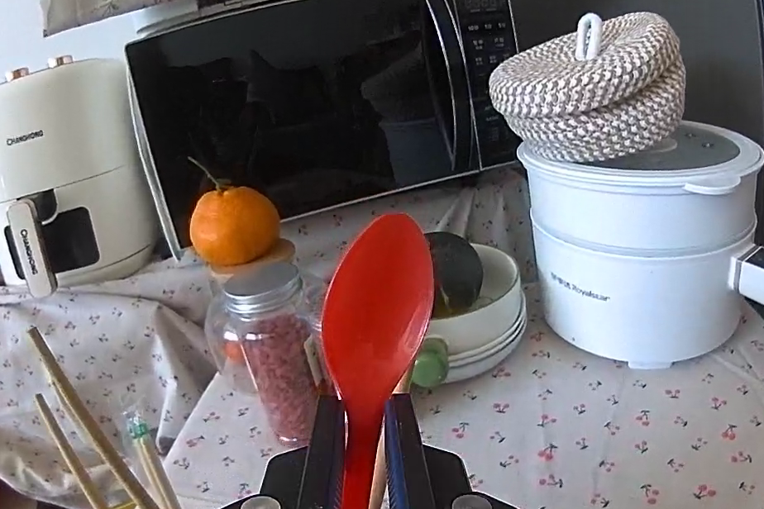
1. Teleop here, how wide is the squash at column 232, row 223 so I can set the jaws?
8.1 cm
2. Where along the depth axis is the microwave, counting from the camera?
52.9 cm
3. In this picture, how far from the camera is the squash at column 232, row 223?
42.7 cm
4. Which has the larger distance to the camera, the red spoon or the white cooker at column 646, row 249?
the white cooker
